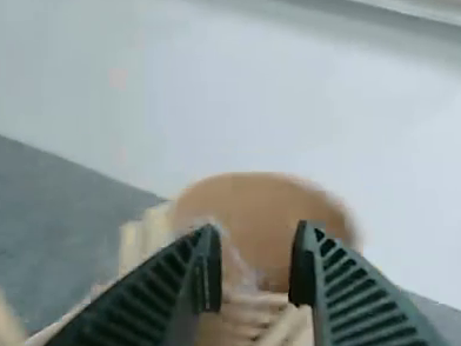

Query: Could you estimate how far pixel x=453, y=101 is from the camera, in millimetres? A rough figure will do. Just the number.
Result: 416
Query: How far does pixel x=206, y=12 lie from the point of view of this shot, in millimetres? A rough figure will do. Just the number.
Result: 488
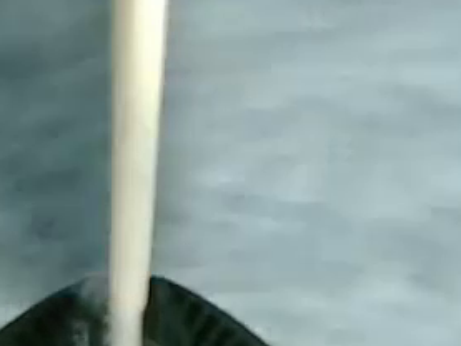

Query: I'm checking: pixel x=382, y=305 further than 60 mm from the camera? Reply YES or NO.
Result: YES
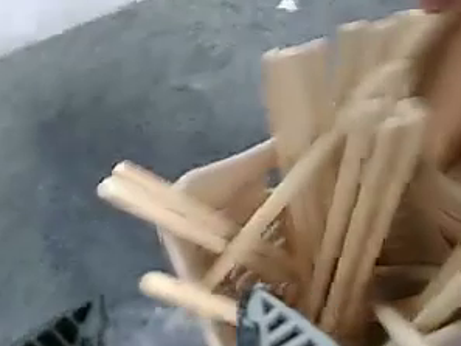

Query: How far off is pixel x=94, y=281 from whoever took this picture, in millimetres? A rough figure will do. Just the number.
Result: 368
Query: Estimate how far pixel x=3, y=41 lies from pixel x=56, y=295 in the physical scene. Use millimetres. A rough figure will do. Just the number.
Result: 175
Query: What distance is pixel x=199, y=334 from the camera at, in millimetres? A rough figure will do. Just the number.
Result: 345
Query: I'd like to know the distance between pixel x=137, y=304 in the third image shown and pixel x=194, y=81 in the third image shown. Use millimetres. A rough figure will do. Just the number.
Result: 135
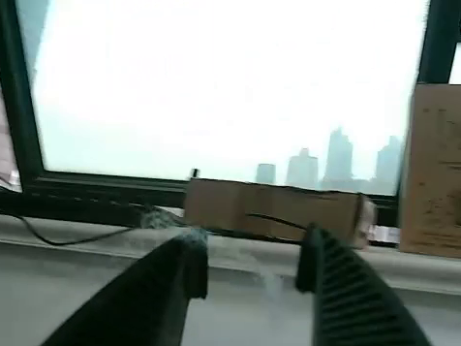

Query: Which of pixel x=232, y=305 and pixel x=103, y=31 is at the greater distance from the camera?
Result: pixel x=103, y=31
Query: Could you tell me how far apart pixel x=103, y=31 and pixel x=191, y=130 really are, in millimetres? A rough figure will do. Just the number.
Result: 259
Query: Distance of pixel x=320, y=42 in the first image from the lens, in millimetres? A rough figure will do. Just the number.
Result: 450
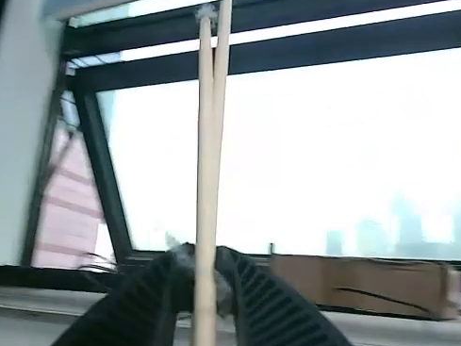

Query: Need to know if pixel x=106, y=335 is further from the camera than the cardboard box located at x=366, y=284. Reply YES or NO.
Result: NO
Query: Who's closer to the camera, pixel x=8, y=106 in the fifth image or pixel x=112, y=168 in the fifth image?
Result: pixel x=8, y=106 in the fifth image
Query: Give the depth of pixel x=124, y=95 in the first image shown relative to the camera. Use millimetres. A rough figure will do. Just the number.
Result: 563
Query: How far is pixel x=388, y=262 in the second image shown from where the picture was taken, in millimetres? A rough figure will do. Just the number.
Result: 147
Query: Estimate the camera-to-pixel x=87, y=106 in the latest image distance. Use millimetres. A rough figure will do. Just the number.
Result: 945
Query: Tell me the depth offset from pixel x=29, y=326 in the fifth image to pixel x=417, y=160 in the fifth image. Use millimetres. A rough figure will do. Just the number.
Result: 103
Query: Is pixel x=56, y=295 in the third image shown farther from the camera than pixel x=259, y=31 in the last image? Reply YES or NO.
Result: NO
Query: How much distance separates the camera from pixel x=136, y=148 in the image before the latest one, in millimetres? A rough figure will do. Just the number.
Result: 817
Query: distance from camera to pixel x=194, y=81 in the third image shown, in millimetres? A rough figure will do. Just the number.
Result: 409
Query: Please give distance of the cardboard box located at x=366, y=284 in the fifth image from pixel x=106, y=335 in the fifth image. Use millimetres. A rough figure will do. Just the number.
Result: 404
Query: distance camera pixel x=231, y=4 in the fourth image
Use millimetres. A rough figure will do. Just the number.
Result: 758
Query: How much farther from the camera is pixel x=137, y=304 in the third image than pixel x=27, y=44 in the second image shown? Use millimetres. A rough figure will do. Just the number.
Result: 225
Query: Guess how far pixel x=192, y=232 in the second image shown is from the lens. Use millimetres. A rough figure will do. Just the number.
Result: 143
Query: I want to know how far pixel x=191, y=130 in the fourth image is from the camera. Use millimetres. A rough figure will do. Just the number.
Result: 788
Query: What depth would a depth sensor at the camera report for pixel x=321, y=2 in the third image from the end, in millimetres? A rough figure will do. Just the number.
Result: 413
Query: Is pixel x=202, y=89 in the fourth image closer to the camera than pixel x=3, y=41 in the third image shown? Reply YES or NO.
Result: NO
